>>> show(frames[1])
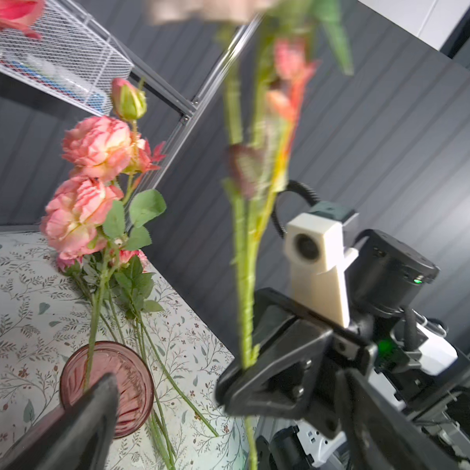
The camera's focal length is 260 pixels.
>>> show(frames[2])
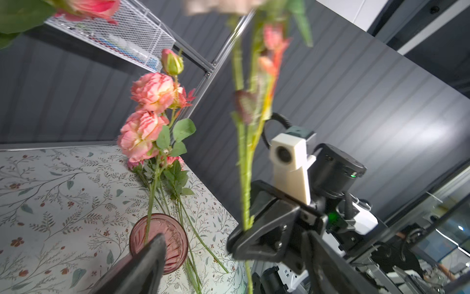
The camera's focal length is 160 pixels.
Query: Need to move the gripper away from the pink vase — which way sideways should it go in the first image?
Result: right
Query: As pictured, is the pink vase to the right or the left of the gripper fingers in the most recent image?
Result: left
